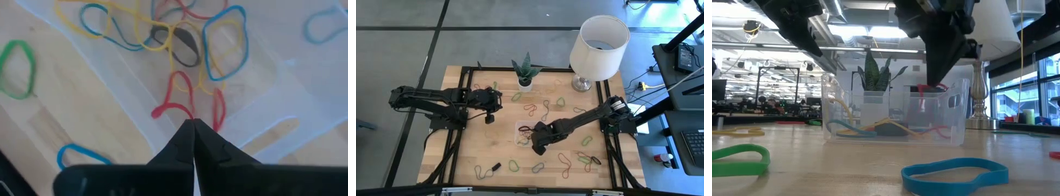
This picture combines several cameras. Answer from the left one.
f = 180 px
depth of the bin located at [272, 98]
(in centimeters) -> about 17.4 centimeters
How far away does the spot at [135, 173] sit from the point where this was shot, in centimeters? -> about 3.4 centimeters
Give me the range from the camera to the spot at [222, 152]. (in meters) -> about 0.064 meters
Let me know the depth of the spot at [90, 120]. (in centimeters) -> about 20.2 centimeters
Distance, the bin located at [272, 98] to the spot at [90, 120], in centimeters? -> about 19.7 centimeters
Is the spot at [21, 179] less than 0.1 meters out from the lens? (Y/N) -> N
